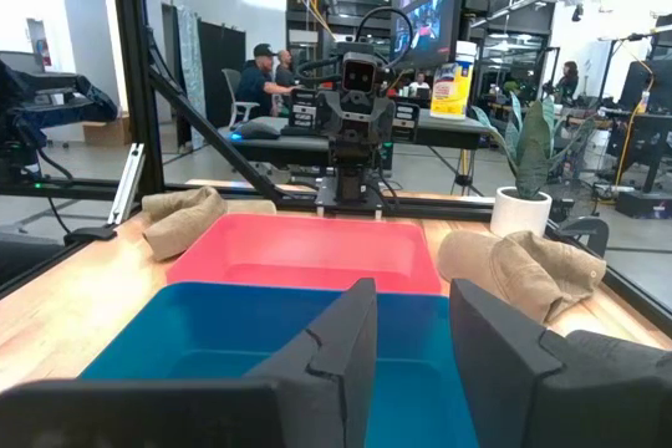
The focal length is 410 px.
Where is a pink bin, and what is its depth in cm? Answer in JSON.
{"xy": [258, 249], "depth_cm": 54.9}
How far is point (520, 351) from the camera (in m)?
0.067
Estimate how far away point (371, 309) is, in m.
0.085
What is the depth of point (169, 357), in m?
0.348
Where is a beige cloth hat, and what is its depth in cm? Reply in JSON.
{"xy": [532, 269], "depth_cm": 47.0}
